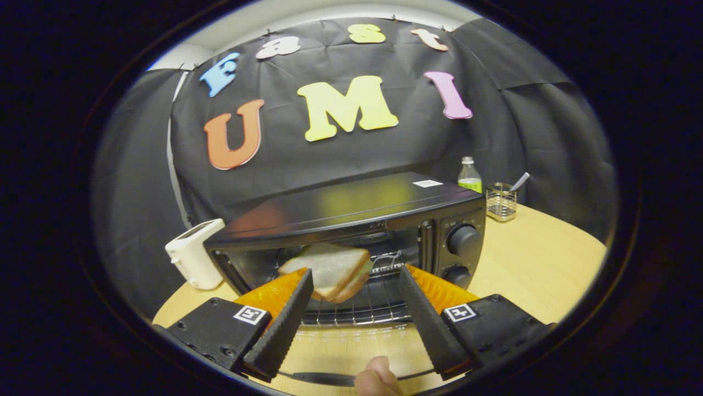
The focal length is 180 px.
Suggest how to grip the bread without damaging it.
Gently, by its sides, without squashing it.
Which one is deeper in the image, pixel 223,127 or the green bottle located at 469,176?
Pixel 223,127.
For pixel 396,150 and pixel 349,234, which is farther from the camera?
Pixel 396,150.
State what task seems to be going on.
A gripper seems to be putting a sandwich into a toaster oven or taking it out.
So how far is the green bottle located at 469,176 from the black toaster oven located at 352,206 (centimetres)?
33.1 centimetres.
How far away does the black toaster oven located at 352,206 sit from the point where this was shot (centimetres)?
19.2 centimetres.
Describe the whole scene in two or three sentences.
A gripper with orange and black fingers faces a black toaster oven on a light wooden table, with what looks like a sandwich at the oven's opening. A white object stands to the left, and a bottle and a wire holder are to the right. Colourful letters reading "Fast UMI" hang on a black curtain behind, and part of a person's hand shows at the bottom.
